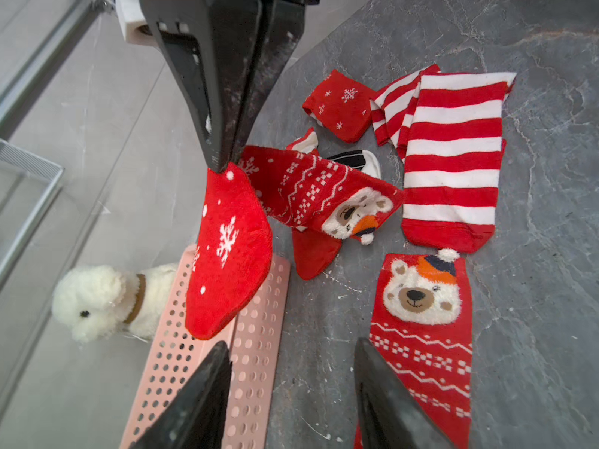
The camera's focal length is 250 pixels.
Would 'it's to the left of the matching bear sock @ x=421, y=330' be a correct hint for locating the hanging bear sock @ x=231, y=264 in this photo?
Yes
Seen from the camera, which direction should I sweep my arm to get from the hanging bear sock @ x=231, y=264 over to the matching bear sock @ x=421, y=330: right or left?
Right
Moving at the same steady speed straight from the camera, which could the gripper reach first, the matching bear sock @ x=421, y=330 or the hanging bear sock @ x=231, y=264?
The hanging bear sock
